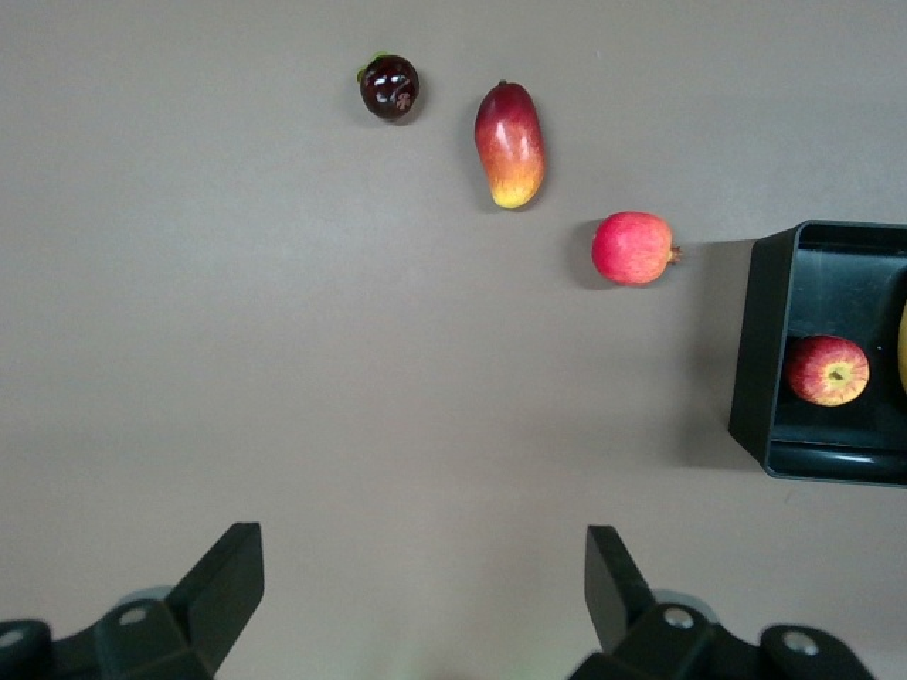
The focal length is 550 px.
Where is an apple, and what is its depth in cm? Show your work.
Location: (829, 371)
Edges: (827, 336), (827, 407)
Size in pixels = 407 - 336 = 71 px
Physical size ≈ 7.2 cm
Distance = focal length · physical size / size in pixels = 550 · 7.2 / 71 = 55.8 cm
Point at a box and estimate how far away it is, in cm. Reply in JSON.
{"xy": [758, 356], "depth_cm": 54.9}
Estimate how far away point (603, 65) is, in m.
0.575
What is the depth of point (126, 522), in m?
0.680
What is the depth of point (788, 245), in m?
0.497
